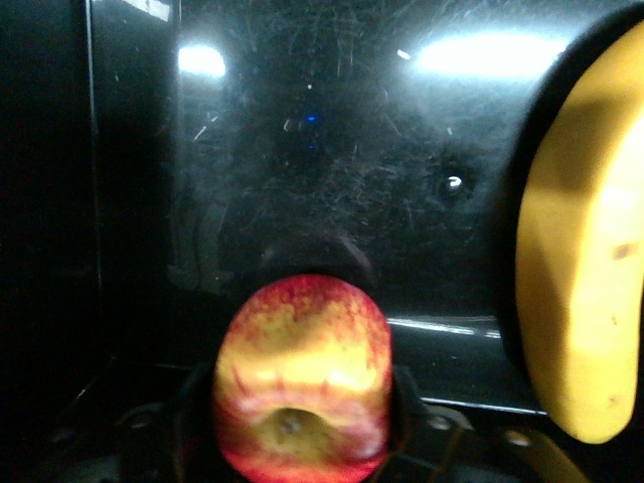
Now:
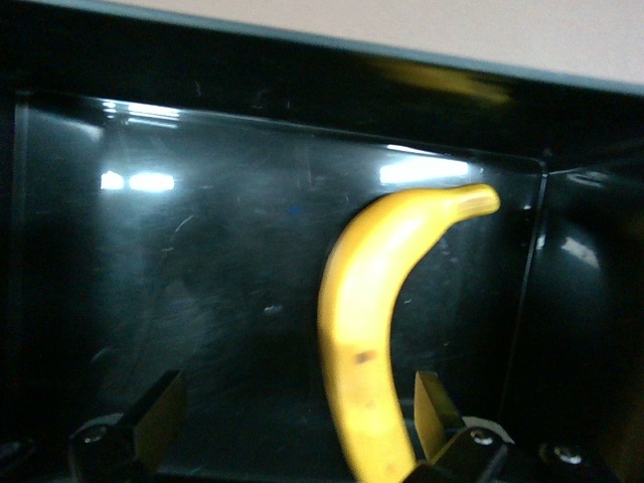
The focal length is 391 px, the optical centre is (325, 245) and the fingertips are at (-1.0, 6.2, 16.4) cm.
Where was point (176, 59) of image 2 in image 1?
out of view
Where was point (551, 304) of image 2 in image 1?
out of view
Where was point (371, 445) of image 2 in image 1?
[597, 370]
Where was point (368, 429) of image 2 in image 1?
[601, 350]
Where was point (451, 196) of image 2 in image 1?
out of view
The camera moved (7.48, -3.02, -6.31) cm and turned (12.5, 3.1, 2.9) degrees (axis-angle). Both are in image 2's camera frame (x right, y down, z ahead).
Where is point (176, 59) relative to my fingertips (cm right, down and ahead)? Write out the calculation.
Same point in image 1: out of view, so can't triangulate
Estimated depth ~ 15.2 cm
Right of the camera = (x - centre x) * depth / focal length = (176 - 325) * 15.2 / 391 = -5.8 cm
Down from the camera = (y - centre y) * depth / focal length = (59 - 245) * 15.2 / 391 = -7.2 cm
From the fingertips = (right, down, depth) - fingertips = (-5.8, -7.2, 15.2) - (-1.0, 6.2, 16.4) = (-4.8, -13.4, -1.2) cm
Between the fingers? no
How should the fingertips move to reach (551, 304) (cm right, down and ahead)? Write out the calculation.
Same point in image 1: out of view, so can't triangulate
Estimated depth ~ 21.7 cm
Right of the camera ~ 12.7 cm
Down from the camera ~ 3.3 cm
From the fingertips = (right, down, depth) - fingertips = (12.7, 3.3, 21.7) - (-1.0, 6.2, 16.4) = (13.7, -2.9, 5.3) cm
Between the fingers? no
